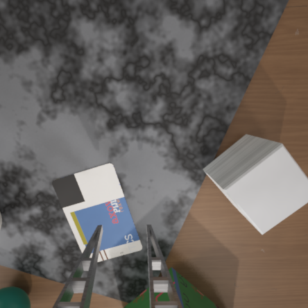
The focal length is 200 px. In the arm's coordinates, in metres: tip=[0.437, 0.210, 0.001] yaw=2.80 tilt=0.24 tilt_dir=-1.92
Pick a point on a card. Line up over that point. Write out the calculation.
Card: pixel (98, 206)
Spot straight below the gripper: (127, 201)
Error right in the picture ≈ -0.025 m
Error up in the picture ≈ -0.005 m
Picture right, in the arm's axes = (cos(yaw), sin(yaw)) = (cos(2.80), sin(2.80)) = (-0.942, 0.335)
Picture up, in the arm's axes = (-sin(yaw), cos(yaw)) = (-0.335, -0.942)
Move = error right × picture right + error up × picture up = -0.025 × (-0.942, 0.335) + (-0.005) × (-0.335, -0.942) = (0.025, -0.004) m
Target = tip + move = (0.437, 0.210) + (0.025, -0.004) = (0.462, 0.206) m
Distance to move = √(0.025² + (-0.004)²) = 0.025 m
Lined up before the move (within 0.02 m)? 0.025 ≥ 0.02, so no
